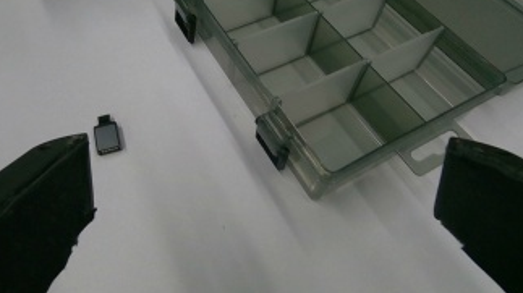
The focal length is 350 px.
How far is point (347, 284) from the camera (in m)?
0.181
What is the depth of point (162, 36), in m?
0.274
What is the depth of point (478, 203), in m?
0.075
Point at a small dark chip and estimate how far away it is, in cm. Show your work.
Pixel: (107, 136)
Opposite edges: (93, 136), (119, 132)
Apparent size = sqrt((119 - 93)^2 + (136 - 132)^2) = 26 px
Physical size: about 1.6 cm
Depth = focal length * physical size / apparent size = 350 * 1.6 / 26 = 21.5 cm
